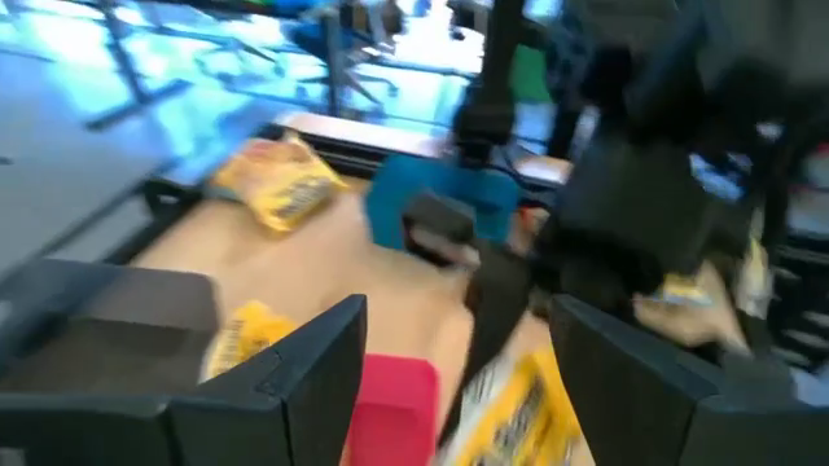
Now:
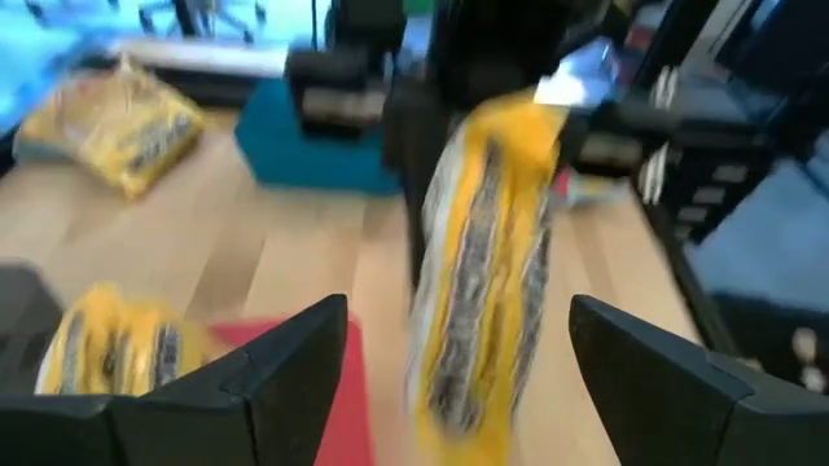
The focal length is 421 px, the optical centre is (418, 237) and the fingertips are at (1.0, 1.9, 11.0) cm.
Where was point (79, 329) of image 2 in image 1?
[236, 333]
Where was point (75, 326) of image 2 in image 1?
[234, 331]
